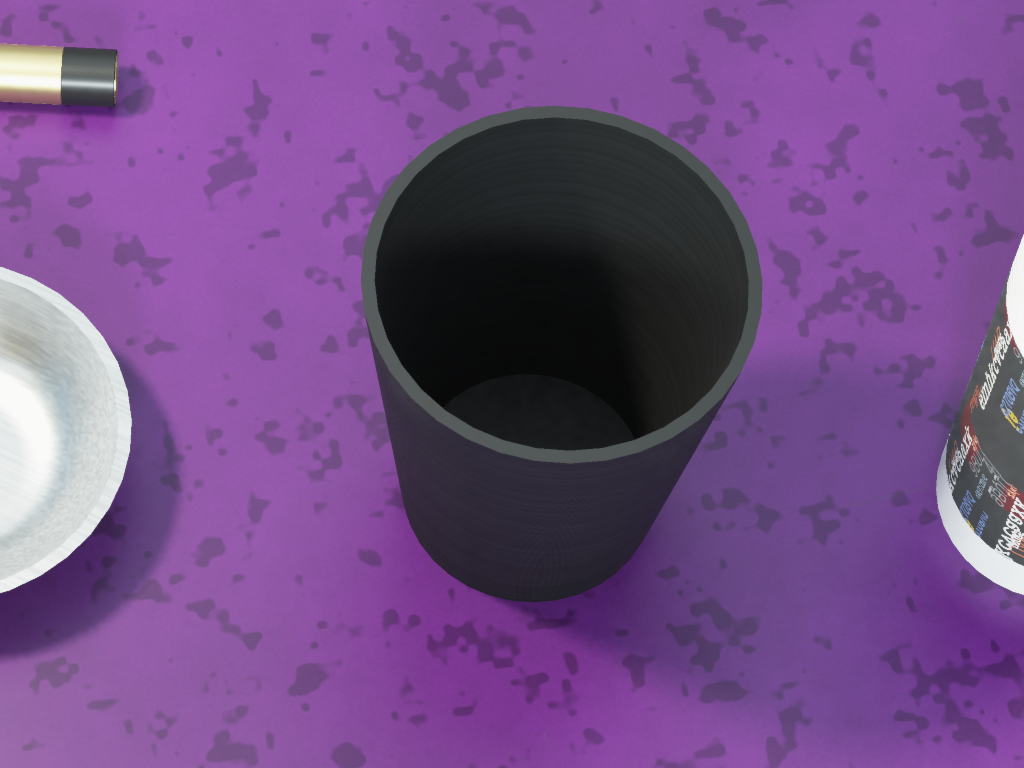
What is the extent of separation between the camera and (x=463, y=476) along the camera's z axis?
90.4 centimetres

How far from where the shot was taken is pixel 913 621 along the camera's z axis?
3.223 feet

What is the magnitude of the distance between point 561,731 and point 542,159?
13.6 centimetres

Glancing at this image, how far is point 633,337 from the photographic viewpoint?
0.971 metres

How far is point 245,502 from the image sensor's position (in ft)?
3.231

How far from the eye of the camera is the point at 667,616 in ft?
3.211

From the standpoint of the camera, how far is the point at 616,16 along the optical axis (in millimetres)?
1051

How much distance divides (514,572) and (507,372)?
0.205ft

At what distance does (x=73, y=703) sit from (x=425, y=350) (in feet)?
0.378

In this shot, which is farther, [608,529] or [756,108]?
[756,108]

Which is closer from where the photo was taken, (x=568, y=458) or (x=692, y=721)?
(x=568, y=458)

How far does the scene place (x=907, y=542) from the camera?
991 millimetres

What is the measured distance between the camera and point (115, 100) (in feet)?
3.356

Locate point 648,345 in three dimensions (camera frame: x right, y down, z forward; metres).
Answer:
(0.032, -0.009, 0.967)

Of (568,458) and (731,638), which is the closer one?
(568,458)

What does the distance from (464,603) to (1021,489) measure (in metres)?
0.134

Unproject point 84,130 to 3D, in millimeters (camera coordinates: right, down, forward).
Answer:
(-106, -63, 1026)
